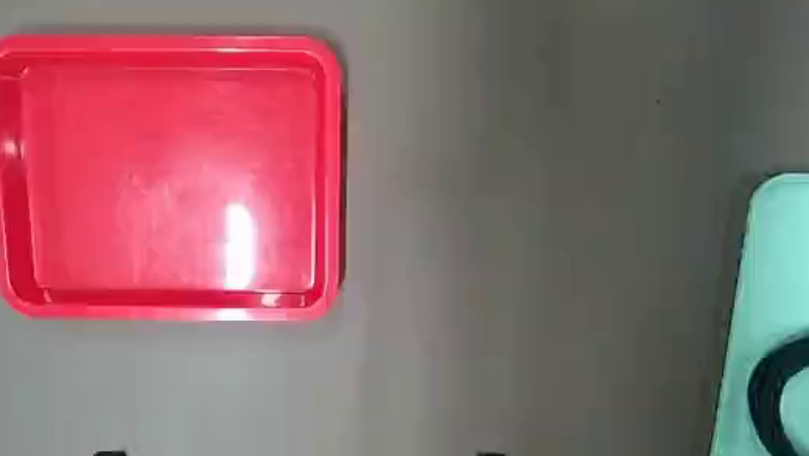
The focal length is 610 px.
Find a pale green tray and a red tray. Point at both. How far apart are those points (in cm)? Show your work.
Pale green tray: at (783, 301), depth ≈ 60.5 cm
Red tray: at (165, 184), depth ≈ 59.1 cm
Difference across the image ≈ 63.0 cm
Depth difference = 60.5 - 59.1 = 1.4 cm
Straight-line distance = sqrt(difference across the image^2 + depth difference^2) = sqrt(63.0^2 + 1.4^2) = 63.0 cm
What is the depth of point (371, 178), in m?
0.589
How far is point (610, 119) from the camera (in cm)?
57.7
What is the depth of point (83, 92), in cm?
57.7
